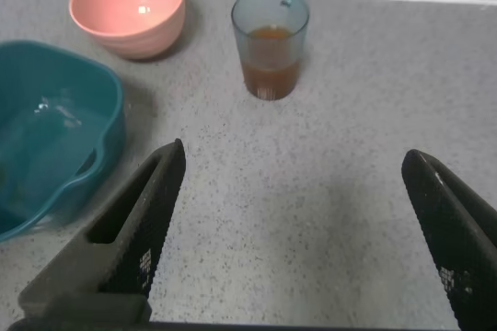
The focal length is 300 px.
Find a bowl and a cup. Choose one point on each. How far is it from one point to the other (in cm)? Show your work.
Bowl: at (126, 22), depth ≈ 44.3 cm
Cup: at (270, 46), depth ≈ 30.8 cm
Offset across the image ≈ 23.2 cm
Depth offset = 44.3 − 30.8 = 13.5 cm
Straight-line distance = √(offset across the image² + depth offset²) = √(23.2² + 13.5²) = 26.8 cm
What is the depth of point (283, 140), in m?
0.371
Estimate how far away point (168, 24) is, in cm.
37.4
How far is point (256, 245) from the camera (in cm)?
31.6
